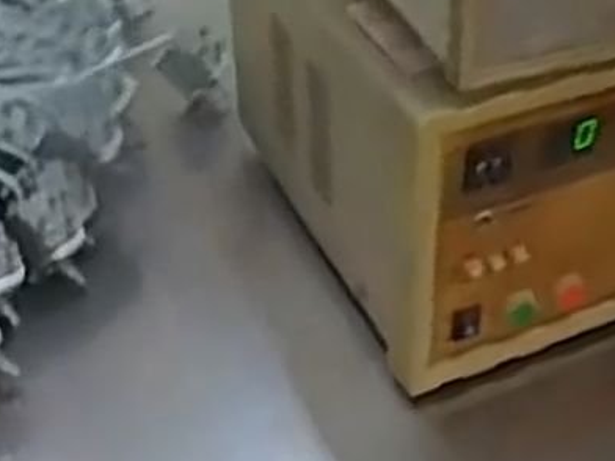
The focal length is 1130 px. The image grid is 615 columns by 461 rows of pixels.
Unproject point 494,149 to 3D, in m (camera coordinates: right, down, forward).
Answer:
(0.084, -0.036, 0.503)

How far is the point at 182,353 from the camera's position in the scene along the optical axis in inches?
23.82

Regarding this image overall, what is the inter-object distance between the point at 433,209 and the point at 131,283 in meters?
0.222

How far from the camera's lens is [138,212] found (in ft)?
2.384

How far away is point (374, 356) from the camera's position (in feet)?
2.008

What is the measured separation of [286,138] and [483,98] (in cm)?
19.4

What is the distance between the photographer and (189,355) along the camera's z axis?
1.981 ft

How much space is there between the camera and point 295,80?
0.606 metres

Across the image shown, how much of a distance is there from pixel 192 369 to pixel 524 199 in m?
0.194

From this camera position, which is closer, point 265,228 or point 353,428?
point 353,428

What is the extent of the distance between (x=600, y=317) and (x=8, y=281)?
31.3 centimetres

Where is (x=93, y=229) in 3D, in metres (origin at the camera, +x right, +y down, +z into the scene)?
(-0.128, -0.001, 0.700)

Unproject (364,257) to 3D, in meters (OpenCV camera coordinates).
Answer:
(0.030, 0.014, 0.590)

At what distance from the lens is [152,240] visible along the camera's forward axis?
2.276 ft

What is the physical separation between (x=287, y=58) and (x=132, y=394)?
0.632 feet

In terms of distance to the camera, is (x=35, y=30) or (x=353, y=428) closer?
(x=353, y=428)

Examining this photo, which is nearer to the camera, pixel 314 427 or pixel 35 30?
pixel 314 427

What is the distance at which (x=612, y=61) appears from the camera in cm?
48.5

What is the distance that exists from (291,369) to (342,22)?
0.595 feet

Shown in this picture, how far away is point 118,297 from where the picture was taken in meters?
0.643

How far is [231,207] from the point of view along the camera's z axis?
730mm
